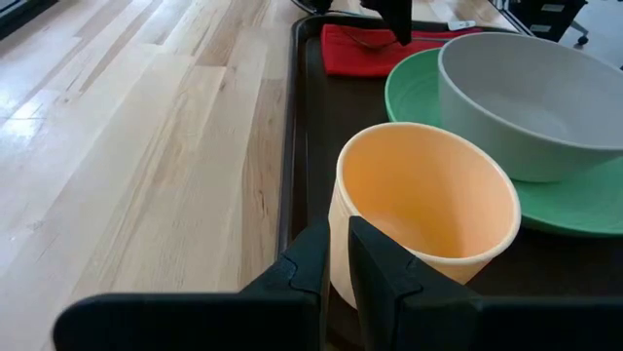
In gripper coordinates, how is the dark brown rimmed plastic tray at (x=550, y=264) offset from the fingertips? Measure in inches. right 6.4 inches; down 3.2 inches; forward 3.8 inches
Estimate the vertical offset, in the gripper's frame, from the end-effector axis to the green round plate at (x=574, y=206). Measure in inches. down 2.0 inches
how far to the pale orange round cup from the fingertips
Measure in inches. 3.9 inches
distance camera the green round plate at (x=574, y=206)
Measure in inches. 9.8 inches
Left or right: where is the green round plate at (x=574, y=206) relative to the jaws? right
